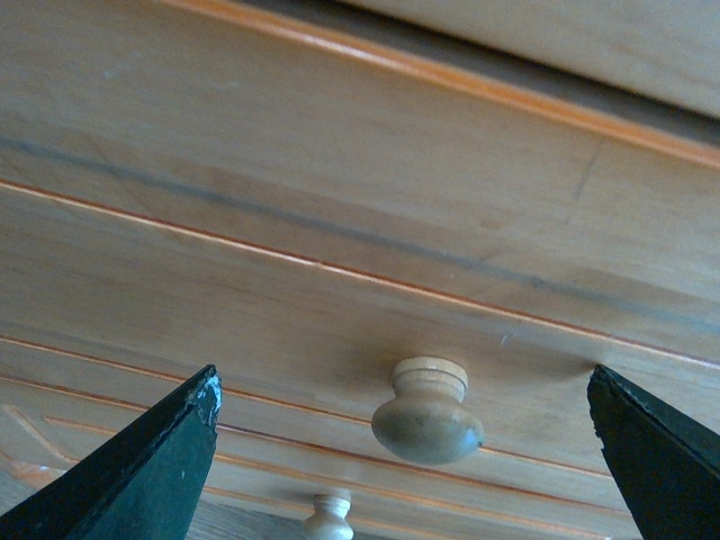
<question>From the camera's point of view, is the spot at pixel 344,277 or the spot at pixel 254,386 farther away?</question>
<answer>The spot at pixel 254,386.</answer>
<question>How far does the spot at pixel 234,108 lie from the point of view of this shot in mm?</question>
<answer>61 mm.</answer>
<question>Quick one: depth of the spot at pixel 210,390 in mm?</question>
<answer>88 mm.</answer>
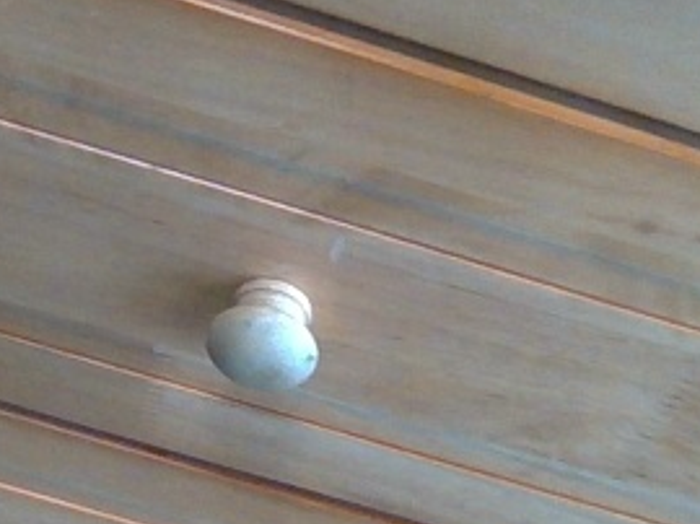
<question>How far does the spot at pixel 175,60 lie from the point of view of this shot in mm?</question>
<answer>199 mm.</answer>
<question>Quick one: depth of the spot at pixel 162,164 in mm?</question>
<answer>217 mm.</answer>
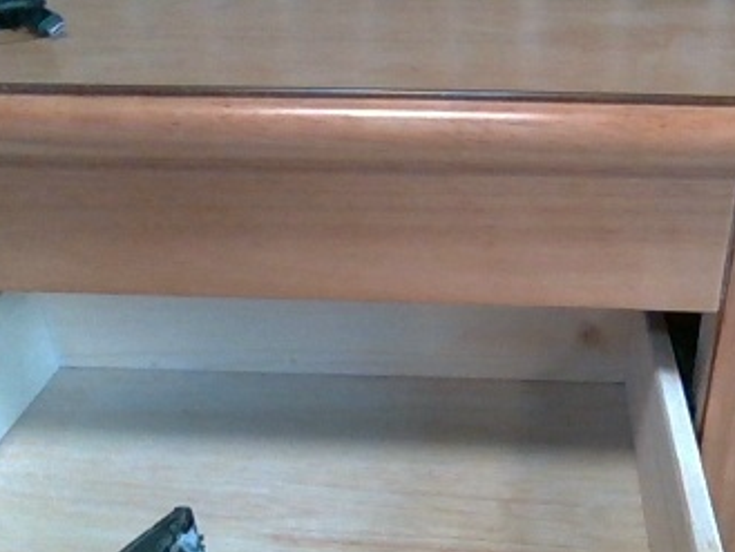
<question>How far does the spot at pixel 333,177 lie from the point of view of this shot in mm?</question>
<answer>349 mm.</answer>
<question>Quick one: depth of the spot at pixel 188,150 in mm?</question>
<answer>344 mm.</answer>
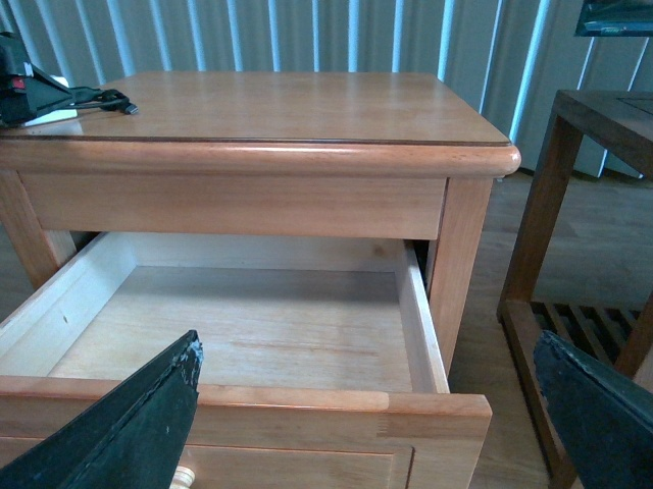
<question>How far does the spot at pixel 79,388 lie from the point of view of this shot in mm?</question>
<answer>238 mm.</answer>
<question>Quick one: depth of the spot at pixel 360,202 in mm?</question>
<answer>351 mm.</answer>
